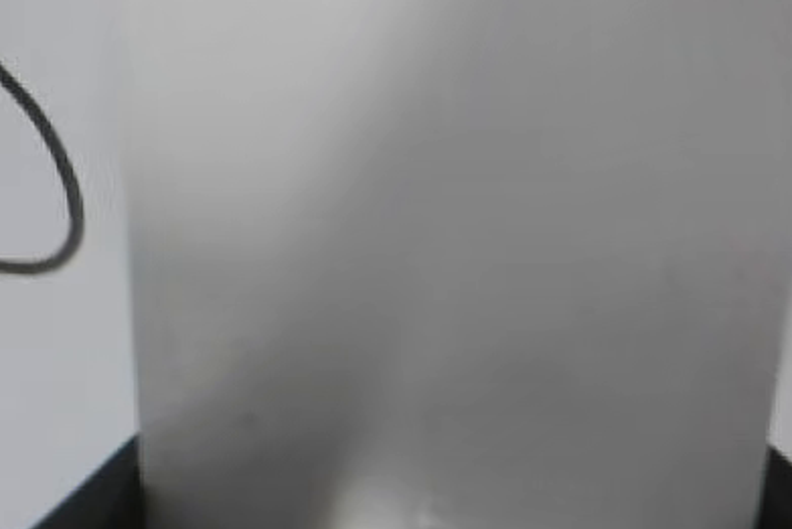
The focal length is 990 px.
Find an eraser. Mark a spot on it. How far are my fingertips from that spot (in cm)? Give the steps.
Where the fingertips would meet: at (436, 487), depth ≈ 12.1 cm
Eraser: at (472, 339), depth ≈ 9.2 cm
Forward = object depth - fingertip depth = 9.2 - 12.1 = -2.9 cm
Right of the fingertips ≈ 0.4 cm
Down from the fingertips ≈ -2.0 cm
Total distance = √(forward² + right² + down²) = √((-2.9)² + 0.4² + (-2.0)²) = 3.5 cm
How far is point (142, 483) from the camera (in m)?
0.100
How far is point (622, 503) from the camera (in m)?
0.096
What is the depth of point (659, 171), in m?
0.087
